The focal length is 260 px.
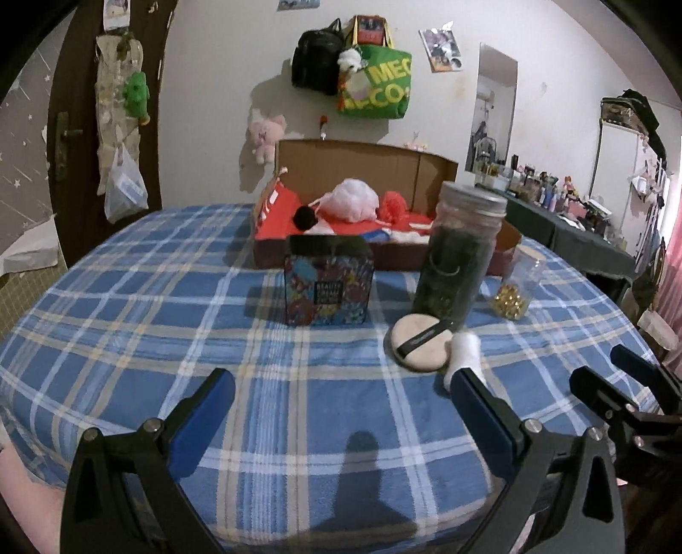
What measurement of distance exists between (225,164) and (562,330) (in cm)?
147.9

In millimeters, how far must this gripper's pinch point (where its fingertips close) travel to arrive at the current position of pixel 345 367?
54

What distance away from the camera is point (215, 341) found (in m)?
0.188

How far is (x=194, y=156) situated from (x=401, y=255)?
1385 mm

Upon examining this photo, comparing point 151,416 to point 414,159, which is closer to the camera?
point 151,416

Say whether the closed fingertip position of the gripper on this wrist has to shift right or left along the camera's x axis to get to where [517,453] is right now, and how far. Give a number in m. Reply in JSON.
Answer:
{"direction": "right", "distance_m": 0.052}

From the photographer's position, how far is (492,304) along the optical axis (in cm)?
27.2

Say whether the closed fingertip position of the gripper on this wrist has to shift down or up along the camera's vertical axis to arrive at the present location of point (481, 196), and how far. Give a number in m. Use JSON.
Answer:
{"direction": "up", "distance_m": 0.106}

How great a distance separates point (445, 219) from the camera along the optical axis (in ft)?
0.609

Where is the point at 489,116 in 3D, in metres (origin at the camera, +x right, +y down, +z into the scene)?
(0.848, -1.027, 1.055)

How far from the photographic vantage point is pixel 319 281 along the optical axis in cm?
19.6

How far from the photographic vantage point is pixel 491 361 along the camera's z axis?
0.644ft

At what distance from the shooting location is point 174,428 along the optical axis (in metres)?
0.060

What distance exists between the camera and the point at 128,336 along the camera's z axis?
17.4cm

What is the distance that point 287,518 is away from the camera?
0.092 m

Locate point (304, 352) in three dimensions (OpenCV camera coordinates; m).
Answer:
(-0.028, 0.042, 0.191)

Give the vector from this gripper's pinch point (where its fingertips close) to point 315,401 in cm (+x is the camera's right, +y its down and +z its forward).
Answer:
(-1.6, 3.2, 2.6)

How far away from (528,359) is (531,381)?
0.029m

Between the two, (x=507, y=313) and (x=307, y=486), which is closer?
(x=307, y=486)

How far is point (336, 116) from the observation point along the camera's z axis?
1075 millimetres

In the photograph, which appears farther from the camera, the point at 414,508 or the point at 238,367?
the point at 238,367

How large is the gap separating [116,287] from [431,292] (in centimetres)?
34.4

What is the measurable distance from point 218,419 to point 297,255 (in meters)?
0.124

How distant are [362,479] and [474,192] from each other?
0.199 meters

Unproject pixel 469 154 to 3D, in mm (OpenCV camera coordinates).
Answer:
(730, -808, 1197)

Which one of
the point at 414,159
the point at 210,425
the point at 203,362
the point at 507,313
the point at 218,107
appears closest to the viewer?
the point at 210,425

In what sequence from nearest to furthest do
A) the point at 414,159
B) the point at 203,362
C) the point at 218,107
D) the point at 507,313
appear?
the point at 203,362, the point at 507,313, the point at 414,159, the point at 218,107
